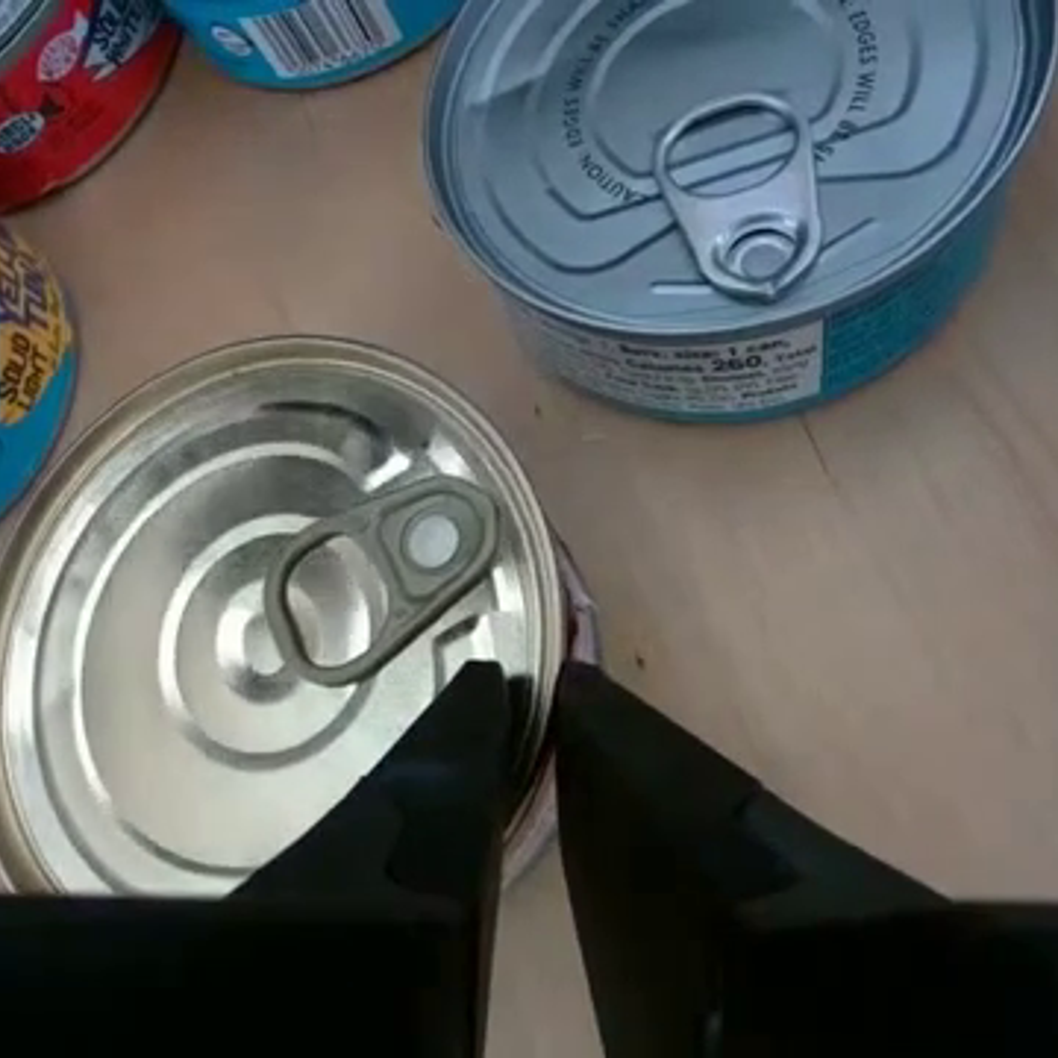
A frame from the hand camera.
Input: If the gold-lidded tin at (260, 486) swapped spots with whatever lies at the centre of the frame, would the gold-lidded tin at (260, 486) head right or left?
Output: right
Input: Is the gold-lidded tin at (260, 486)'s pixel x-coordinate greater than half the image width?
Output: no
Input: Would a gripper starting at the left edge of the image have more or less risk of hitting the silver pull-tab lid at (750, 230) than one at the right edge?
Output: less
